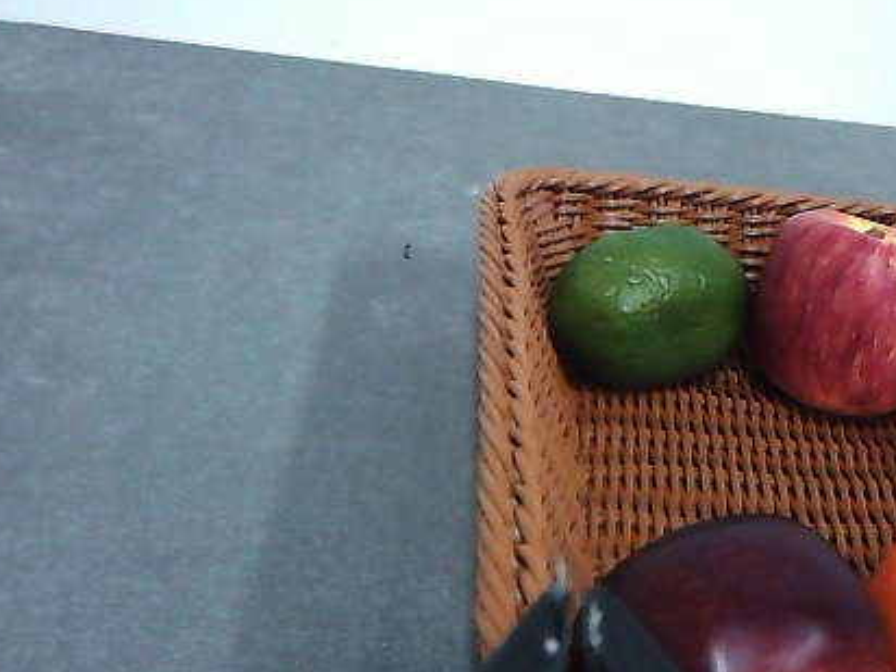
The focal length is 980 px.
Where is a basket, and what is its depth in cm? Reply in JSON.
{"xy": [731, 459], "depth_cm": 34.1}
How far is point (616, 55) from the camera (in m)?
0.70
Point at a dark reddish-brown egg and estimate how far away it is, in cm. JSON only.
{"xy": [775, 644], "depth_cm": 19.5}
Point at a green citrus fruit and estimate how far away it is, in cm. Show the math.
Pixel: (649, 305)
Edge pixels: (552, 323), (749, 290)
Apparent span = √((749 - 552)² + (323 - 290)²) = 200 px
True span ≈ 7.4 cm
Depth = focal length × true span / apparent span = 980 × 7.4 / 200 = 36.3 cm
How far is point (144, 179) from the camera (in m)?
0.49
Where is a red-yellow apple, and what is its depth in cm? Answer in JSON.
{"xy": [857, 309], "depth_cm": 33.3}
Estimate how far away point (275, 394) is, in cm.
35.5
